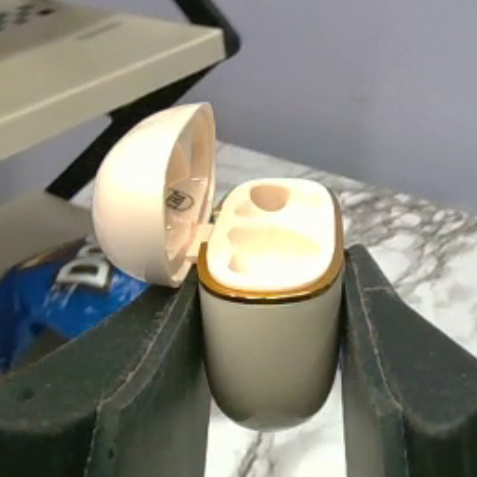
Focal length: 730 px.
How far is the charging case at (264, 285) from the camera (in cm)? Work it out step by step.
Real size ~ 4.9 cm
Edge pixels: (142, 123), (333, 377)
Size in pixels = sqrt((333 - 142)**2 + (377 - 123)**2) = 318 px
Distance = focal length * real size / size in pixels = 730 * 4.9 / 318 = 11.2 cm
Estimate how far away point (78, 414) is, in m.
0.068
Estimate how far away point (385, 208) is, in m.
0.775
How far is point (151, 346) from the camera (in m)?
0.093
